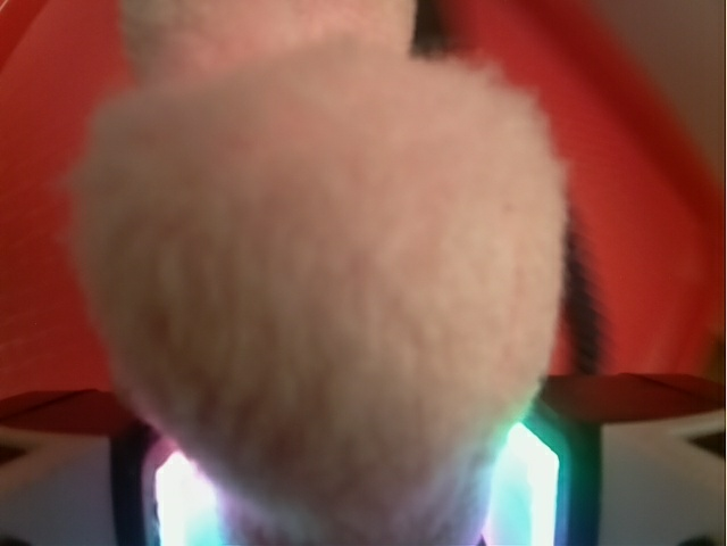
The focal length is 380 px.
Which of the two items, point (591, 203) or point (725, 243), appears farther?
point (725, 243)

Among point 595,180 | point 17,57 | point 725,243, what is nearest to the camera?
point 17,57

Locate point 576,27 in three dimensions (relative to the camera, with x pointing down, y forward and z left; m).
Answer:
(-0.120, 0.165, -0.110)

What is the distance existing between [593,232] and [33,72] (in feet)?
0.86

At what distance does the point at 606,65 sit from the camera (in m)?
0.17

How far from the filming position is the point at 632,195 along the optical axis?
8.01 inches

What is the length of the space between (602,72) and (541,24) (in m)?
0.04

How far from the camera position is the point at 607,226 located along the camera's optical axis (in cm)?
20.1

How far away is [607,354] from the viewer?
21.1cm

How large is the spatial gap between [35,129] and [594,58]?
24.6cm

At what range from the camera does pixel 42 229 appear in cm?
12.6

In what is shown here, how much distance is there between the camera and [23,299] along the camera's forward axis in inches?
4.99

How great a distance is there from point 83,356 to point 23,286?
33 millimetres

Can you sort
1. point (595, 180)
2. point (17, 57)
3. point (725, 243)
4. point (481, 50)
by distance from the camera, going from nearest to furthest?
point (17, 57), point (481, 50), point (595, 180), point (725, 243)

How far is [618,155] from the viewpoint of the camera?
0.646 ft

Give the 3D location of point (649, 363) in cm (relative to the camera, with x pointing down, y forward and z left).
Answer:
(5.4, 22.5, -19.5)

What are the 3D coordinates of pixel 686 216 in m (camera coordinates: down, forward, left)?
(-0.039, 0.220, -0.218)

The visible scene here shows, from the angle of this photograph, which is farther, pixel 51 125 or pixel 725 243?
pixel 725 243

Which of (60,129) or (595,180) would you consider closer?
(60,129)

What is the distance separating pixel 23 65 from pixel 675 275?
1.148 feet

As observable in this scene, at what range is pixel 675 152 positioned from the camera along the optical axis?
0.20 m

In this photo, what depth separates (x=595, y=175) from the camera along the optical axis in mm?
194
